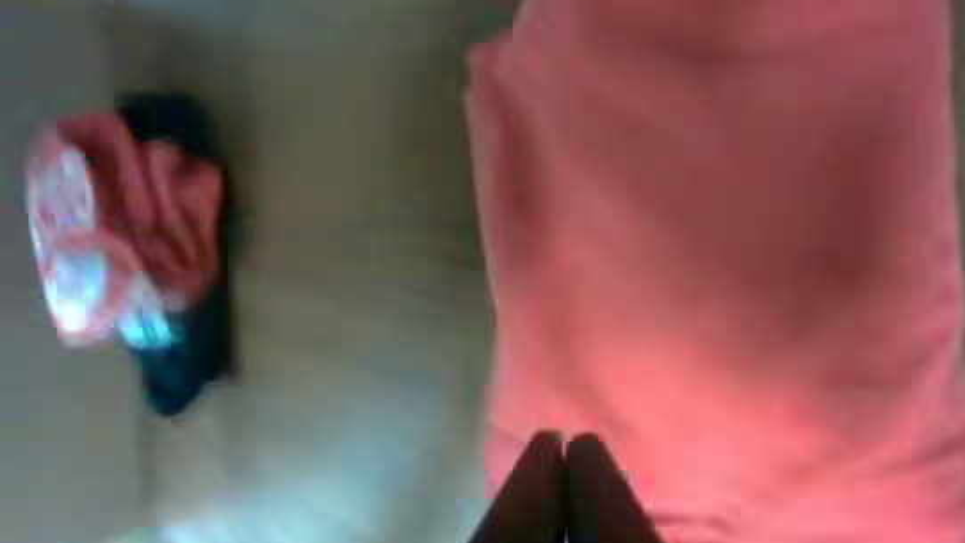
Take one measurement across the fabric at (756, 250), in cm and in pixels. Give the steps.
True size ≈ 16.6 cm
Endpoints: (489, 264), (958, 240)
Size in pixels = √((958 − 489)² + (264 − 240)²) = 470 px
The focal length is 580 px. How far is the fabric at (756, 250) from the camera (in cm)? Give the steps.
Depth = focal length × true size ÷ size in pixels = 580 × 16.6 ÷ 470 = 20.5 cm
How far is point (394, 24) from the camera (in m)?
0.33
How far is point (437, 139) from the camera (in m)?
0.31
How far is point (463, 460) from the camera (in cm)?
31.5
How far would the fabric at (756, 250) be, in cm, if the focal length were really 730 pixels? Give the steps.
Depth = focal length × true size ÷ size in pixels = 730 × 16.6 ÷ 470 = 25.8 cm
